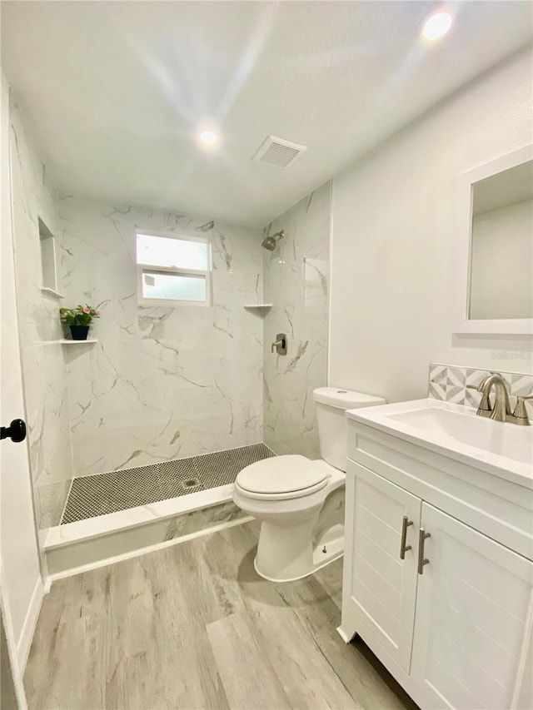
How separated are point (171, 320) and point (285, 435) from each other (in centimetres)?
134

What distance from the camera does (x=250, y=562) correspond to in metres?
1.52

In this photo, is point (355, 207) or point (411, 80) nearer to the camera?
point (411, 80)

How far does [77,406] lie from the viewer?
2.14 m

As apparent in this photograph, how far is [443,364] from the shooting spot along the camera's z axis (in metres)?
1.24

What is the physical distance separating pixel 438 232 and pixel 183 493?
6.77 feet

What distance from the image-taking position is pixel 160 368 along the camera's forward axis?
93.7 inches

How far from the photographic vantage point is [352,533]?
110 cm

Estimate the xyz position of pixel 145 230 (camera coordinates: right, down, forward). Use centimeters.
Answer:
(-94, -97, 226)

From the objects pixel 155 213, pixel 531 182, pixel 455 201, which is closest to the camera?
pixel 531 182

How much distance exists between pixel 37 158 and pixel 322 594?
2.61m

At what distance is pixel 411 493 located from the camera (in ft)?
2.83

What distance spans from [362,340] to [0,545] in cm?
169

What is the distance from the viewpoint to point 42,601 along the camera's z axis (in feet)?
4.28

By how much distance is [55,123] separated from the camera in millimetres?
1342

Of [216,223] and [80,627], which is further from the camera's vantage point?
[216,223]

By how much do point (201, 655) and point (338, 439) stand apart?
1.04m

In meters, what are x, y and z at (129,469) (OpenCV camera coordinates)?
(-1.09, 0.91, 2.31)

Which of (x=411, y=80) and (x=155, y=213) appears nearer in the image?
(x=411, y=80)

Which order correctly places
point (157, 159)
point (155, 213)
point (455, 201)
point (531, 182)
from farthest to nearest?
point (155, 213)
point (157, 159)
point (455, 201)
point (531, 182)

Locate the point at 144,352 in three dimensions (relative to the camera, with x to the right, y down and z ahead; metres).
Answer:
(-0.97, -0.02, 2.32)

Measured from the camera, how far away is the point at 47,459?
1.50 m

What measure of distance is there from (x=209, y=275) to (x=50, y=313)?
46.9 inches
